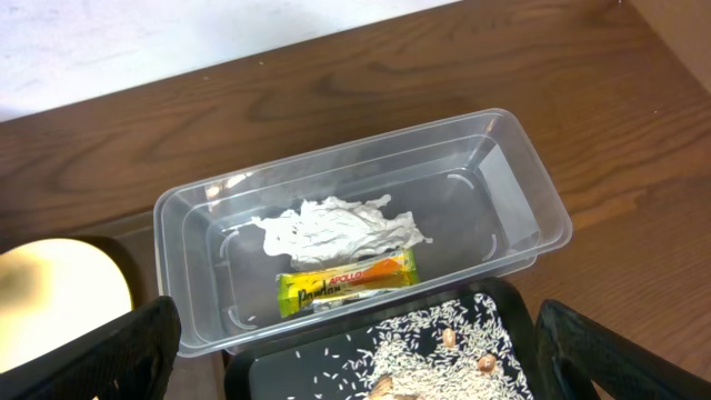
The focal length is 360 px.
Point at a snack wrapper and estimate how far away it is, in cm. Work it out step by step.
Location: (359, 279)
Edge pixels: (277, 296), (415, 264)
Apparent size = √((415 - 277)² + (296 - 264)²) = 142 px
Real size ≈ 13.5 cm
Depth = focal length · real size / apparent size = 360 · 13.5 / 142 = 34.2 cm
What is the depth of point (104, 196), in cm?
40.5
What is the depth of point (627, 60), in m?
0.487
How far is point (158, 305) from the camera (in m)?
0.086
